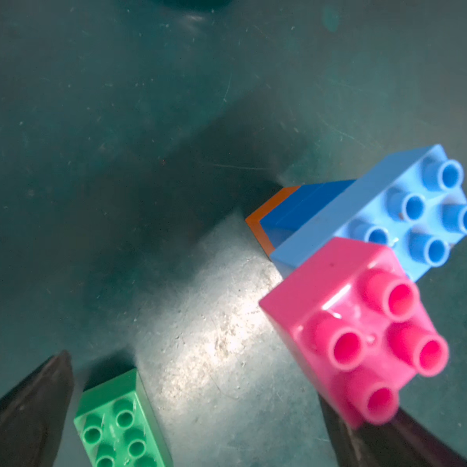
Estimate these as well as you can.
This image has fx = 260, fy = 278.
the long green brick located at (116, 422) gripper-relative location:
left by 1.5 inches, down by 1.8 inches, forward by 0.4 inches
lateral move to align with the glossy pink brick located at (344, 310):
right by 1.3 inches
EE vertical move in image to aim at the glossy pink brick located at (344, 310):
up
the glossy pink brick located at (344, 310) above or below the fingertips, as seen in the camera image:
above
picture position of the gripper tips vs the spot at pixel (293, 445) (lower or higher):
higher
